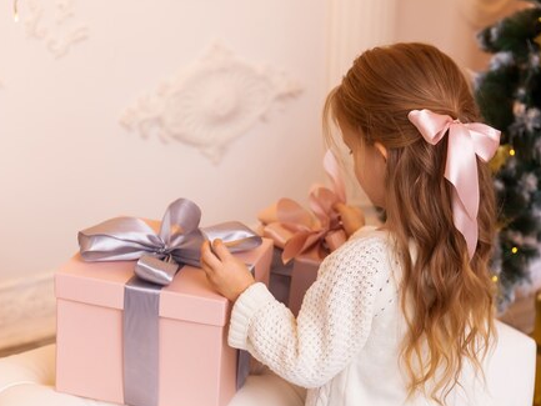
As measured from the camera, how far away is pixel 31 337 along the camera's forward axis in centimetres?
316

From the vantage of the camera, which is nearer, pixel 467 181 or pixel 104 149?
pixel 467 181

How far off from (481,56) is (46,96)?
1.78 m

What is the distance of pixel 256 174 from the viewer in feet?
11.8

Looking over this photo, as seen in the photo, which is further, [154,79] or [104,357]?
[154,79]

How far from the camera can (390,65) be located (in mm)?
1675

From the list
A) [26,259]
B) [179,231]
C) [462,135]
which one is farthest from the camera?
[26,259]

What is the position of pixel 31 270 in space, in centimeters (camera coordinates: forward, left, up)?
(318, 72, -20)

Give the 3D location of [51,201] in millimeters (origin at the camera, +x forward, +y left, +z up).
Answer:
(3148, 651, 4)

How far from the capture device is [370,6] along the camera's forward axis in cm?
364

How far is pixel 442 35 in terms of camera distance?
3911 millimetres

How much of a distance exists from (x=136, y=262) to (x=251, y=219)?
1785 mm

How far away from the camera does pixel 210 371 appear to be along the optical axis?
5.95ft

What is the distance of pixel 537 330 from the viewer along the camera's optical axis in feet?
8.73

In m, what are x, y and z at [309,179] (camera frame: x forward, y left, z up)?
(3.74, -0.14, 0.08)

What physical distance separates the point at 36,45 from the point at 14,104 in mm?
177

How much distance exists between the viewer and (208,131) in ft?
11.2

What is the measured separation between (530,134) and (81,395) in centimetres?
145

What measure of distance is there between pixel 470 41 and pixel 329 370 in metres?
2.53

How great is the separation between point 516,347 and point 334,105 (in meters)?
0.78

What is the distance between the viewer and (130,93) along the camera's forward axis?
10.6ft

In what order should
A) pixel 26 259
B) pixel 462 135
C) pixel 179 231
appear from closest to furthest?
pixel 462 135 < pixel 179 231 < pixel 26 259

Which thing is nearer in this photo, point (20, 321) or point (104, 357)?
point (104, 357)
